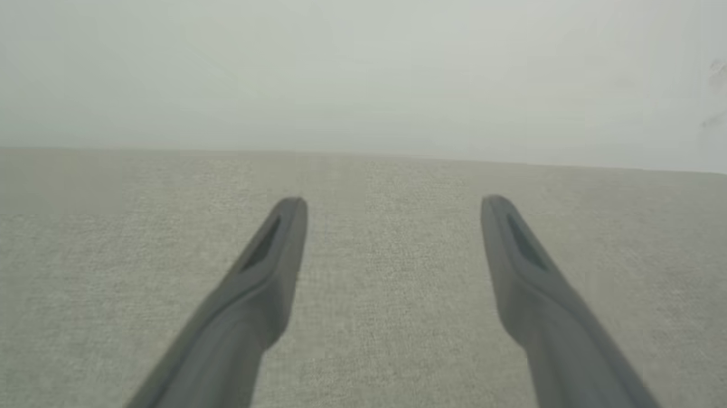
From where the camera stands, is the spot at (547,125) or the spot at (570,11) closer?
spot at (570,11)
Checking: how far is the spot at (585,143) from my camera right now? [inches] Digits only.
26.9
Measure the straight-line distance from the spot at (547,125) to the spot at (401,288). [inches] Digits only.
18.9
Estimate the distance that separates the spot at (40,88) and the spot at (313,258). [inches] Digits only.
17.8
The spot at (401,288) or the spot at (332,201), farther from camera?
spot at (332,201)
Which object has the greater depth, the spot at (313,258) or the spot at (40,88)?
spot at (40,88)
